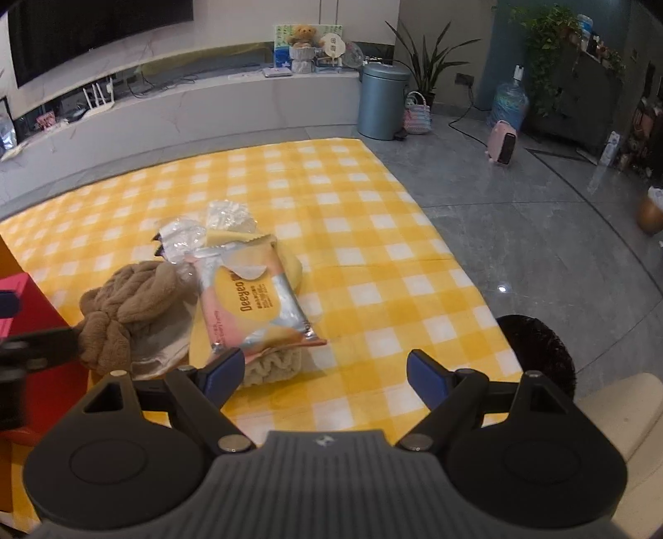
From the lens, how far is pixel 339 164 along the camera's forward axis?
0.484 m

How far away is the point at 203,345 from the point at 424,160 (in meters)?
1.462

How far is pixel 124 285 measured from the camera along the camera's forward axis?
229 millimetres

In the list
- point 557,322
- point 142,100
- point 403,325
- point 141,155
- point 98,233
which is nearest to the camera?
point 403,325

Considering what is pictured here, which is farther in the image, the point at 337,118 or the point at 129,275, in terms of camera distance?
the point at 337,118

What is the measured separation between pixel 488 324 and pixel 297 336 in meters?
0.210

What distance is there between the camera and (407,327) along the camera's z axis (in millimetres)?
292

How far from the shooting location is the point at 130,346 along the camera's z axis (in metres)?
0.216

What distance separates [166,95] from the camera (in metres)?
1.219

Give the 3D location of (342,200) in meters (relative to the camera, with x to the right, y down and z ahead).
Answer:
(0.021, -0.110, 0.417)

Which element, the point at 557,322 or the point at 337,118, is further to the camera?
the point at 337,118

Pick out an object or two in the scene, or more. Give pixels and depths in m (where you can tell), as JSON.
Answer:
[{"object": "yellow checked mat", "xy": [373, 257], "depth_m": 0.348}, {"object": "cream ribbed cloth", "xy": [269, 364], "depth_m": 0.229}, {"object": "red box", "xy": [43, 312]}, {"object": "grey bin", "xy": [383, 102], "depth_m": 1.368}, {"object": "water bottle", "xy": [509, 103]}]

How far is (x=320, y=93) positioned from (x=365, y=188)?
4.373 feet

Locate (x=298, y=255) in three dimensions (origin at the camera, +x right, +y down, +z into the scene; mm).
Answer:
(-31, -28, 343)

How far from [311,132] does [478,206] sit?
945mm

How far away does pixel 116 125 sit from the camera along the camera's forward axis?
1216mm

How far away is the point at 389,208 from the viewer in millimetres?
412

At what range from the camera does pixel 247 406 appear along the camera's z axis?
23.4 centimetres
